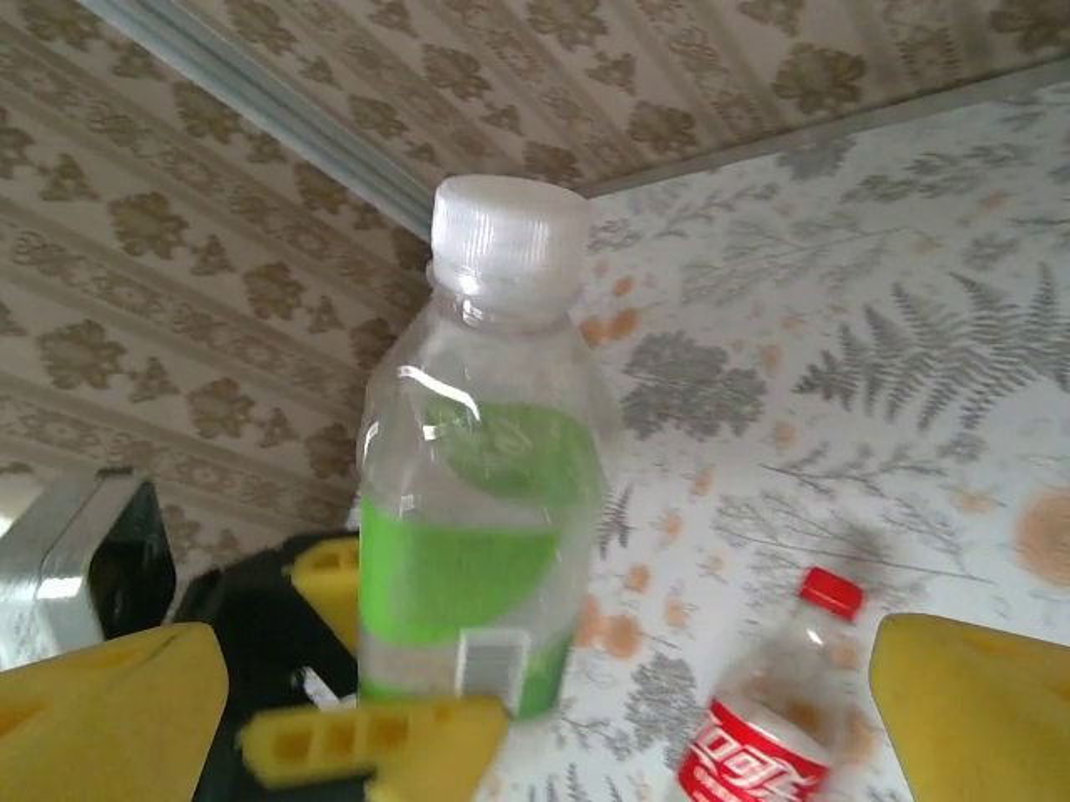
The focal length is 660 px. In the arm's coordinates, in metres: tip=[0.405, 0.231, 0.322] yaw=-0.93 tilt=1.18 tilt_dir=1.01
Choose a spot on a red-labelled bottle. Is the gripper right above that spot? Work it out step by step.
Red-labelled bottle: at (763, 747)
Spot straight below the gripper: (1013, 767)
Error right in the image ≈ -0.084 m
Error up in the image ≈ 0.011 m
Image right, in the arm's axes = (cos(yaw), sin(yaw)) = (cos(-0.93), sin(-0.93)) = (0.598, -0.802)
Image up, in the arm's axes = (-sin(yaw), cos(yaw)) = (0.802, 0.598)
Move = error right × image right + error up × image up = -0.084 × (0.598, -0.802) + 0.011 × (0.802, 0.598) = (-0.041, 0.074) m
New position = tip + move = (0.405, 0.231) + (-0.041, 0.074) = (0.364, 0.305) m
Length of the move = √((-0.041)² + 0.074²) = 0.085 m
Lined up (within 0.02 m)? 0.085 ≥ 0.02, so no
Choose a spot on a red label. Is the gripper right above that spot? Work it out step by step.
Red label: at (733, 764)
Spot straight below the gripper: (1013, 767)
Error right in the image ≈ -0.099 m
Error up in the image ≈ 0.006 m
Image right, in the arm's axes = (cos(yaw), sin(yaw)) = (cos(-0.93), sin(-0.93)) = (0.598, -0.802)
Image up, in the arm's axes = (-sin(yaw), cos(yaw)) = (0.802, 0.598)
Move = error right × image right + error up × image up = -0.099 × (0.598, -0.802) + 0.006 × (0.802, 0.598) = (-0.054, 0.083) m
New position = tip + move = (0.405, 0.231) + (-0.054, 0.083) = (0.351, 0.314) m
Length of the move = √((-0.054)² + 0.083²) = 0.099 m
Lined up (within 0.02 m)? 0.099 ≥ 0.02, so no
